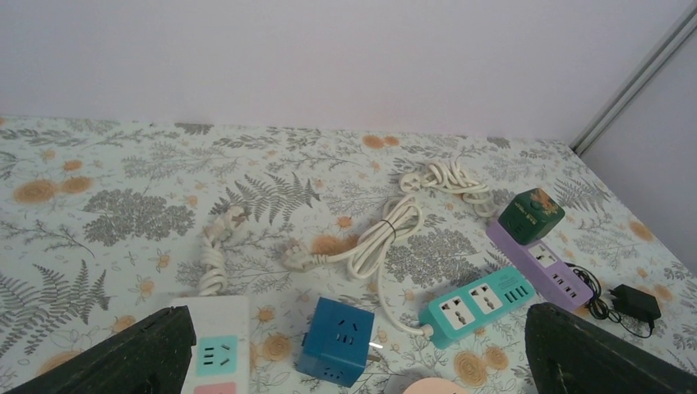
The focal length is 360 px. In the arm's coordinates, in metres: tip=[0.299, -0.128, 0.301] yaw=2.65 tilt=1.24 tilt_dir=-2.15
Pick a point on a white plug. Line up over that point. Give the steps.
White plug: at (297, 259)
Where the gripper would land: below the picture
Offset right in the picture ≈ -0.003 m
Offset up in the picture ≈ 0.204 m
Picture right, in the arm's axes = (cos(yaw), sin(yaw)) = (cos(2.65), sin(2.65)) = (-0.882, 0.472)
Picture up, in the arm's axes = (-sin(yaw), cos(yaw)) = (-0.472, -0.882)
Move = offset right * picture right + offset up * picture up = -0.003 * (-0.882, 0.472) + 0.204 * (-0.472, -0.882) = (-0.094, -0.181) m
Target = tip + move = (0.299, -0.128) + (-0.094, -0.181) = (0.205, -0.309) m
Length of the move = sqrt((-0.094)^2 + (-0.181)^2) = 0.204 m
Lined up before the move (within 0.02 m)? 0.204 >= 0.02, so no
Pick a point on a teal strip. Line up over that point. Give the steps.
Teal strip: at (481, 302)
Where the gripper would land: below the picture
Offset right in the picture ≈ 0.224 m
Offset up in the picture ≈ 0.177 m
Picture right, in the arm's axes = (cos(yaw), sin(yaw)) = (cos(2.65), sin(2.65)) = (-0.882, 0.472)
Picture up, in the arm's axes = (-sin(yaw), cos(yaw)) = (-0.472, -0.882)
Move = offset right * picture right + offset up * picture up = 0.224 * (-0.882, 0.472) + 0.177 * (-0.472, -0.882) = (-0.281, -0.050) m
Target = tip + move = (0.299, -0.128) + (-0.281, -0.050) = (0.018, -0.178) m
Length of the move = sqrt((-0.281)^2 + (-0.050)^2) = 0.285 m
Lined up before the move (within 0.02 m)? 0.285 >= 0.02, so no
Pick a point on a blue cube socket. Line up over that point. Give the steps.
Blue cube socket: at (335, 341)
Where the gripper would land: below the picture
Offset right in the picture ≈ 0.040 m
Offset up in the picture ≈ 0.099 m
Picture right, in the arm's axes = (cos(yaw), sin(yaw)) = (cos(2.65), sin(2.65)) = (-0.882, 0.472)
Picture up, in the arm's axes = (-sin(yaw), cos(yaw)) = (-0.472, -0.882)
Move = offset right * picture right + offset up * picture up = 0.040 * (-0.882, 0.472) + 0.099 * (-0.472, -0.882) = (-0.082, -0.068) m
Target = tip + move = (0.299, -0.128) + (-0.082, -0.068) = (0.217, -0.196) m
Length of the move = sqrt((-0.082)^2 + (-0.068)^2) = 0.107 m
Lined up before the move (within 0.02 m)? 0.107 >= 0.02, so no
